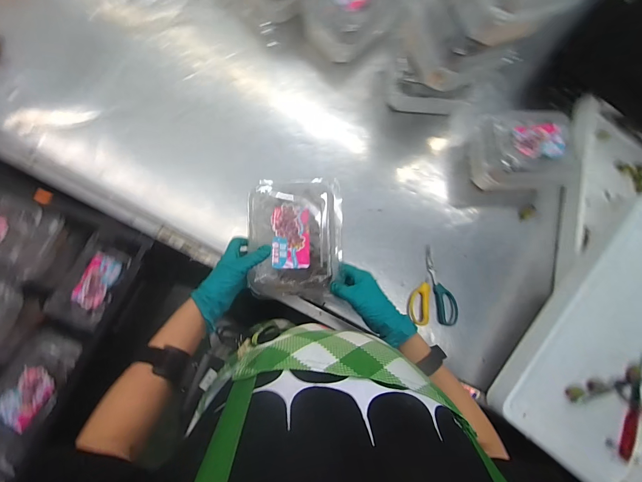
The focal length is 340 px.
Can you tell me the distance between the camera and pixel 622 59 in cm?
69.6

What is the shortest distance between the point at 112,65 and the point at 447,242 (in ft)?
2.479

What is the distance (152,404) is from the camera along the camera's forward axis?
0.371m

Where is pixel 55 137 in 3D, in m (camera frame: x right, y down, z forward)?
(-0.482, -0.188, 0.611)

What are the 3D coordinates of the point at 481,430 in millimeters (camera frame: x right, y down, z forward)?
(205, 241, 428)

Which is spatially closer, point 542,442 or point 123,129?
point 542,442

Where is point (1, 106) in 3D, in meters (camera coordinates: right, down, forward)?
(-0.577, -0.242, 0.607)

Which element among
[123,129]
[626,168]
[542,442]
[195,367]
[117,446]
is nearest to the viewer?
[117,446]

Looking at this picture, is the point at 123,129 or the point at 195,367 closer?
the point at 195,367

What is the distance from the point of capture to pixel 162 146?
0.658m

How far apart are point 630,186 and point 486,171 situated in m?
0.349

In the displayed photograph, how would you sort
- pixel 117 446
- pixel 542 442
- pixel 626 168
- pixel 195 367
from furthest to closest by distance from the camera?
1. pixel 626 168
2. pixel 542 442
3. pixel 195 367
4. pixel 117 446

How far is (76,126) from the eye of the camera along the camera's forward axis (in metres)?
0.628

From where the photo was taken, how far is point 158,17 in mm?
685

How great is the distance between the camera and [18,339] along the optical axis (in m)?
0.669

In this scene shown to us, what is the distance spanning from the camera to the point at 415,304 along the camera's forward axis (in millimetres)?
645

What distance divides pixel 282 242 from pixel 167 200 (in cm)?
27.7

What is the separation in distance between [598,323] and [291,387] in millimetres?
618

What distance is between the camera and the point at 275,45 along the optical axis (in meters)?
0.728

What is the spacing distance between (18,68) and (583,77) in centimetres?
117.9

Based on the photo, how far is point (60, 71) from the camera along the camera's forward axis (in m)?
0.649

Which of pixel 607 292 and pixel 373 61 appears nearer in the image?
pixel 607 292

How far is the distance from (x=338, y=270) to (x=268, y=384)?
0.895 ft
